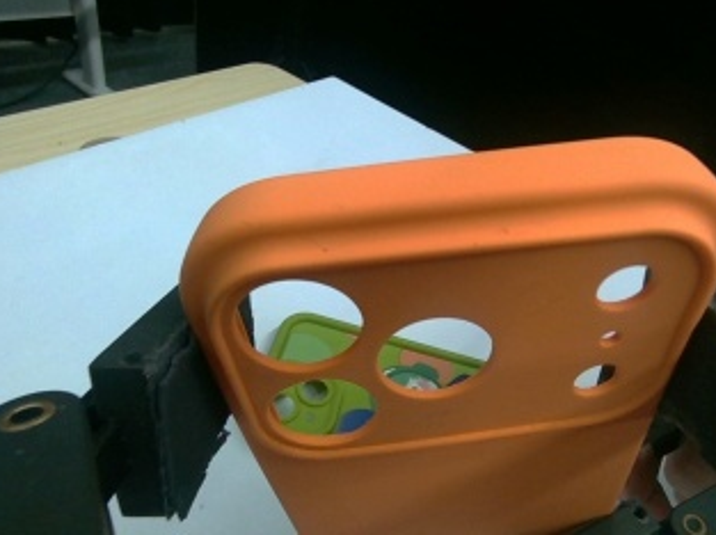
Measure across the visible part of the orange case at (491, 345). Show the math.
Real size ≈ 7.2 cm
Edges: (215, 375), (695, 323)
Size in pixels = √((695 − 215)² + (375 − 323)²) = 483 px
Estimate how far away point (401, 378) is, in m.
0.256
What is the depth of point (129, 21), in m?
2.019
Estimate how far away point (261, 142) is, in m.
0.406
